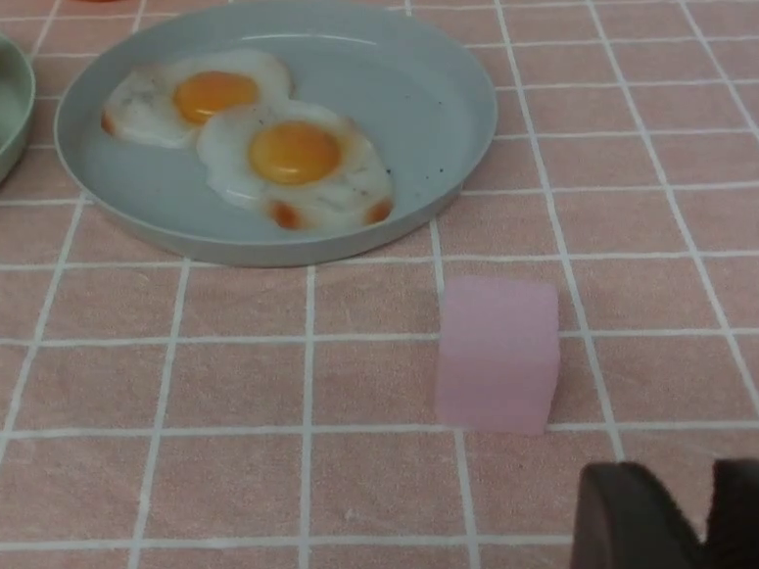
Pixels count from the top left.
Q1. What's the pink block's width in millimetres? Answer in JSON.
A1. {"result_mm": 36}

